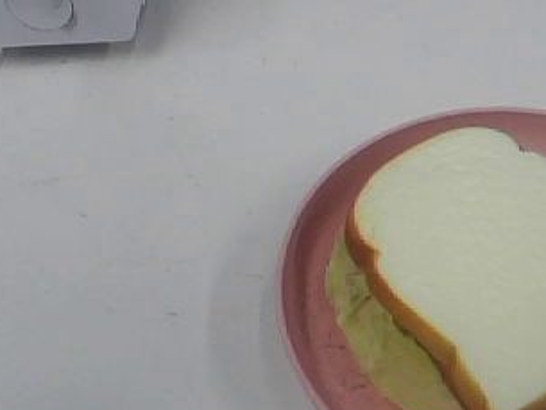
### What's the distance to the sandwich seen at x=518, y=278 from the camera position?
359 millimeters from the camera.

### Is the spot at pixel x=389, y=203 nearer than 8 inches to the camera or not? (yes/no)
No

